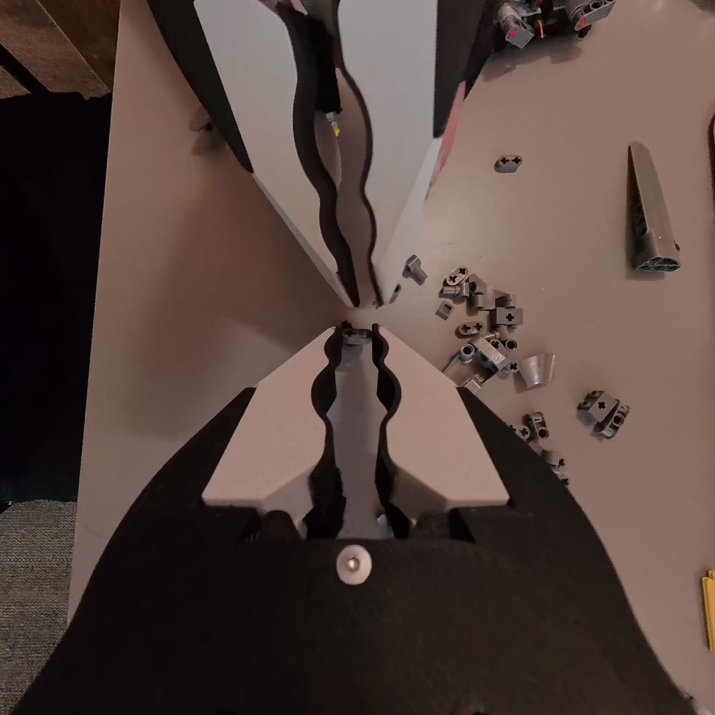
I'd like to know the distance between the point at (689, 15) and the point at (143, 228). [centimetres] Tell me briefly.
Close to 39.1 centimeters.
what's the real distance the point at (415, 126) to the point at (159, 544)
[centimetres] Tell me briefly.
Estimated: 12.0 centimeters.
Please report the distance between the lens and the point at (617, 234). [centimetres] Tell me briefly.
19.1 centimeters, roughly.
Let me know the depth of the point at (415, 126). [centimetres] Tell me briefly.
It's 8.8 centimeters away.
